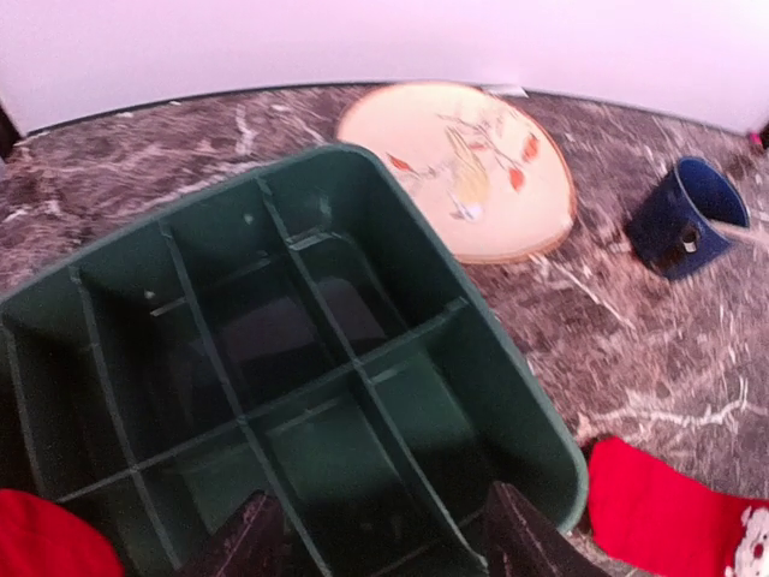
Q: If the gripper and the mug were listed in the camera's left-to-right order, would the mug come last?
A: Yes
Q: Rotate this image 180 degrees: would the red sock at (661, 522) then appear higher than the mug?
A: Yes
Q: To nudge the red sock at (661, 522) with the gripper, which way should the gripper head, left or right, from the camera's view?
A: Right
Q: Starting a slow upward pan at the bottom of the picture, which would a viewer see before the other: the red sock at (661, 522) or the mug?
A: The red sock
